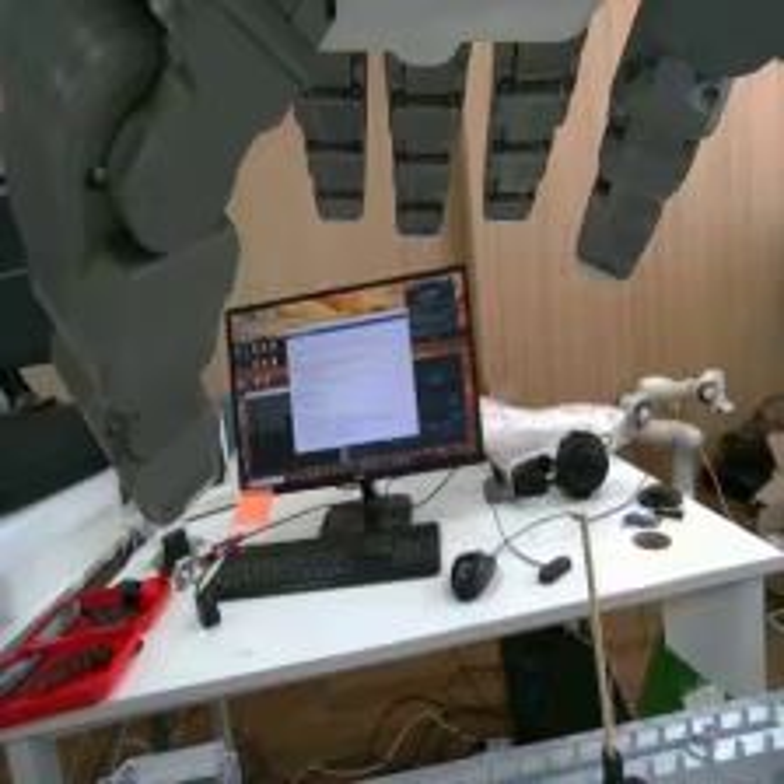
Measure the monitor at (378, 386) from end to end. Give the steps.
Actual size ≈ 51.7 cm
Opposite edges: (237, 400), (474, 378)
Size in the image = √((474 - 237)² + (400 - 378)²) = 238 px
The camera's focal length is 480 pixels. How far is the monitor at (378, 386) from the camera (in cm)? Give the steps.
Depth = focal length · actual size / size in the image = 480 · 51.7 / 238 = 104.3 cm
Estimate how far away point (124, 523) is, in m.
1.254
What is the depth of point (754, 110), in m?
2.601
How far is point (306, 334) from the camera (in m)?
1.046
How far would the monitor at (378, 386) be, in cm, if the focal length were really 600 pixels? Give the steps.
Depth = focal length · actual size / size in the image = 600 · 51.7 / 238 = 130.3 cm
